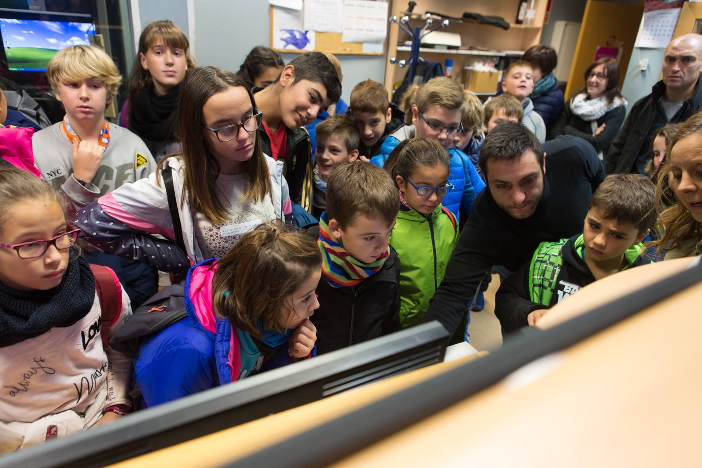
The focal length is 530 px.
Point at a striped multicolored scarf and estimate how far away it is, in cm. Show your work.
Location: (343, 260)
Endpoints: (318, 241), (365, 278)
Span in the image = √((365 - 318)² + (278 - 241)²) = 60 px
Physical span ≈ 17.4 cm
Distance from the camera = focal length × physical span / span in the image = 530 × 17.4 / 60 = 153.7 cm
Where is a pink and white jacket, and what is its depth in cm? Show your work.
Location: (154, 217)
Endpoints: (84, 231), (288, 196)
Span in the image = √((288 - 84)² + (231 - 196)²) = 207 px
Physical span ≈ 56.1 cm
Distance from the camera = focal length × physical span / span in the image = 530 × 56.1 / 207 = 143.6 cm
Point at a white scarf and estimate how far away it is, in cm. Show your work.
Location: (594, 106)
Endpoints: (571, 108), (627, 102)
Span in the image = √((627 - 571)² + (108 - 102)²) = 56 px
Physical span ≈ 35.1 cm
Distance from the camera = focal length × physical span / span in the image = 530 × 35.1 / 56 = 332.2 cm
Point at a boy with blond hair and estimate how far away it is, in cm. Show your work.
Location: (92, 148)
Endpoints: (69, 46), (132, 307)
Span in the image = √((132 - 69)² + (307 - 46)²) = 268 px
Physical span ≈ 85.9 cm
Distance from the camera = focal length × physical span / span in the image = 530 × 85.9 / 268 = 169.9 cm
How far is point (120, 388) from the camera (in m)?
1.279
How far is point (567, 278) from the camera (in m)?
1.455
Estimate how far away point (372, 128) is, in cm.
233.6
